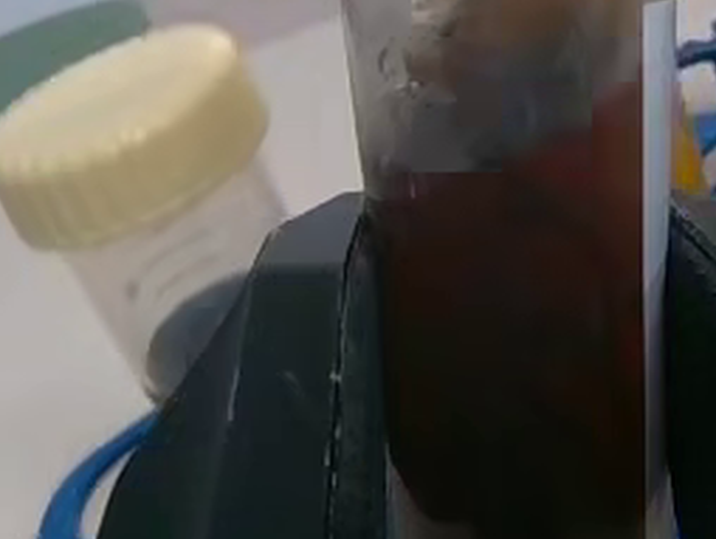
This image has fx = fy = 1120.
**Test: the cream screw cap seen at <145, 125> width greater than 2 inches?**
No

